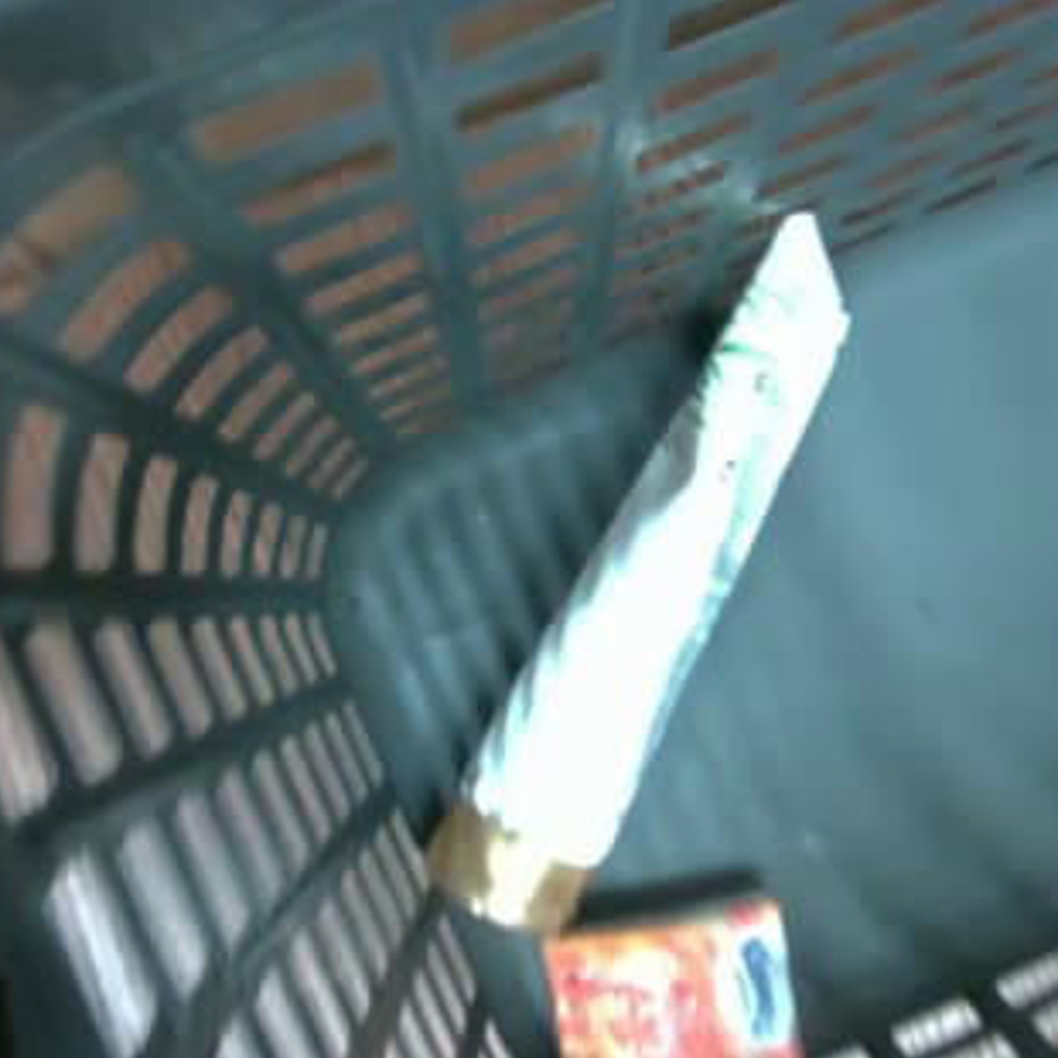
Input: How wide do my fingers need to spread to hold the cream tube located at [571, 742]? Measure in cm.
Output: 3.8
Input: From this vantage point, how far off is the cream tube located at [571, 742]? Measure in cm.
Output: 30.9
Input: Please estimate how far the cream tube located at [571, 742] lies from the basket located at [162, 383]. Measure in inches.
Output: 6.1
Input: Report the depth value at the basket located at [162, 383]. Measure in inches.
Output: 7.8
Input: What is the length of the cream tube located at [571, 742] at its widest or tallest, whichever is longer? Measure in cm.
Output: 21.5
